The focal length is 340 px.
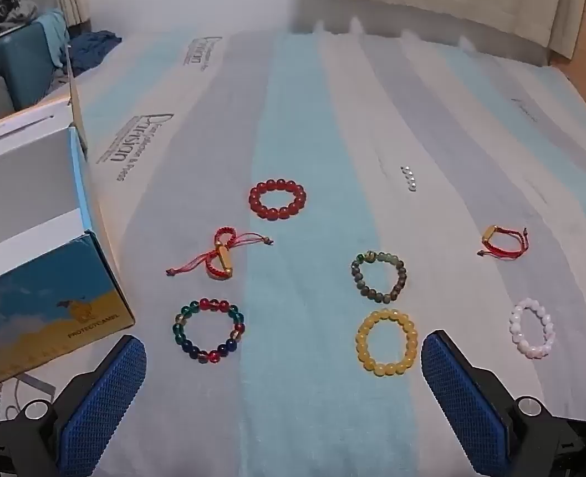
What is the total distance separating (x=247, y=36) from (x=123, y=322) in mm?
1091

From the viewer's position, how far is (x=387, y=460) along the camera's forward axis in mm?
220

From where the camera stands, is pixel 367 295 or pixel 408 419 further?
pixel 367 295

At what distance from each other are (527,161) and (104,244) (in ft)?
2.409

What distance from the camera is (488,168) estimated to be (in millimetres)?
526

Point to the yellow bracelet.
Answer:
(387, 343)

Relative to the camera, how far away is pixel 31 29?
2.357 feet

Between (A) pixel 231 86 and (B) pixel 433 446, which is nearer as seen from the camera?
(B) pixel 433 446

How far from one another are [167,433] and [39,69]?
47.48 inches

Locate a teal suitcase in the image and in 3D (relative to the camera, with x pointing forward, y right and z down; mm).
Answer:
(20, 64), at (714, -857, -560)

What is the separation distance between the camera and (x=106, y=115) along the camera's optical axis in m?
0.648

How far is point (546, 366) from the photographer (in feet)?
0.863

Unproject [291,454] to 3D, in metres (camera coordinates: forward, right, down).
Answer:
(0.224, 0.000, 0.165)

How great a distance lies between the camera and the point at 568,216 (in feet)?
1.439

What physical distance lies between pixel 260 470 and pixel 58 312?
0.206m

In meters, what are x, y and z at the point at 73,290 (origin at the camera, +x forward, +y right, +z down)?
(0.227, -0.173, 0.041)

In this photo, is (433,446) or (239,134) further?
(239,134)

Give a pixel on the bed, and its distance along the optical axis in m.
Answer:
[397, 464], 0.218 m

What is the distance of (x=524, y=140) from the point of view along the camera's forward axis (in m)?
0.642

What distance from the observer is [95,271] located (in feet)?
0.754
